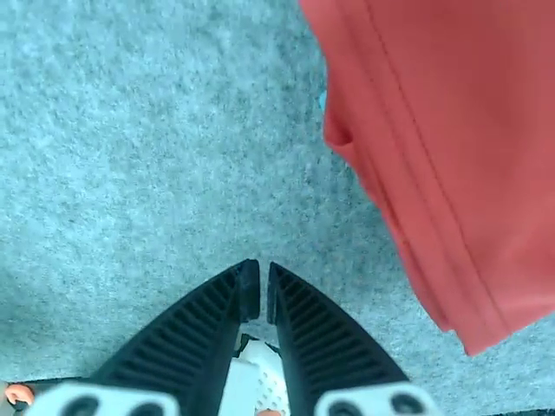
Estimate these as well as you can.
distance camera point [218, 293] 11.5 centimeters.
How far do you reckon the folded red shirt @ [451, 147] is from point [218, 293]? 8.0 centimeters.
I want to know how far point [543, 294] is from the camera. 13.5 centimeters.
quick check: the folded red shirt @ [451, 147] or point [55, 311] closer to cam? The folded red shirt @ [451, 147].
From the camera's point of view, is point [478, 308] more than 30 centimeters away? No.
